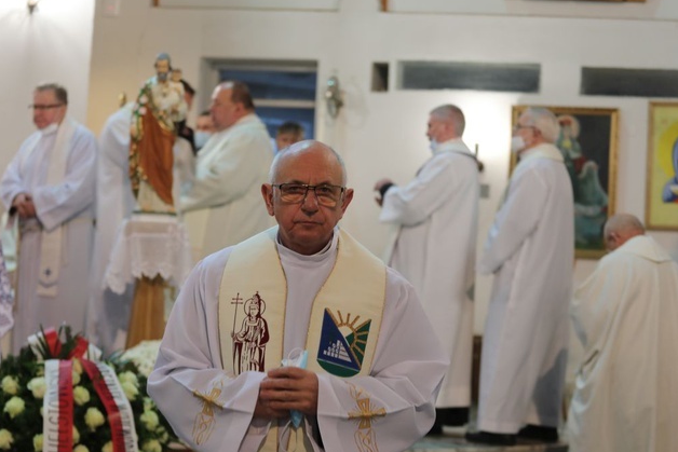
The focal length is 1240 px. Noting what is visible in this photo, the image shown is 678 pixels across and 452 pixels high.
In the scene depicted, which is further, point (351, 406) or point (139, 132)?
point (139, 132)

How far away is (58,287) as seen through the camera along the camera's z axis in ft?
29.8

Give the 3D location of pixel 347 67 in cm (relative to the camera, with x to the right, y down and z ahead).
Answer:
(8, -155, 1213)

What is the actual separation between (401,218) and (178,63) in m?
4.43

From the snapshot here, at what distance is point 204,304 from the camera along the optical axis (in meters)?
3.90

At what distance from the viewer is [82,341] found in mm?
5909

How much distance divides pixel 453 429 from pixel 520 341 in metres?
0.93

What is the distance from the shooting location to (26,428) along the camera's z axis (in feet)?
17.7

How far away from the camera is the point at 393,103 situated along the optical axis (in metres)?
12.0

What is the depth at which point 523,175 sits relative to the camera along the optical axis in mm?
8390

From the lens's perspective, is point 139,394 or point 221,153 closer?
point 139,394

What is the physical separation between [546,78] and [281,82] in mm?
2750

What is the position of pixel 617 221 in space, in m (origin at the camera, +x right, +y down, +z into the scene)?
(1.72, -0.03, 7.69)

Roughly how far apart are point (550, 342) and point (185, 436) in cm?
518

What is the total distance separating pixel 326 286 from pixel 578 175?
27.0ft

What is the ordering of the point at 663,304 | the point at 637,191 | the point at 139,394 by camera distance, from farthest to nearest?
the point at 637,191 > the point at 663,304 > the point at 139,394

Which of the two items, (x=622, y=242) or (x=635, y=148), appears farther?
(x=635, y=148)

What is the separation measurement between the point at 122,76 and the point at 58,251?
12.0ft

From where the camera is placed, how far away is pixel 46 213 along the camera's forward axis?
8877mm

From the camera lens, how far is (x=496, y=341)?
27.5ft

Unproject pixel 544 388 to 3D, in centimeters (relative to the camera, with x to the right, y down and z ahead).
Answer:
(141, 112, 852)

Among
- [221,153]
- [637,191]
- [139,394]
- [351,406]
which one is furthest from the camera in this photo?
[637,191]

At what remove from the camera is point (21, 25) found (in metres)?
10.4
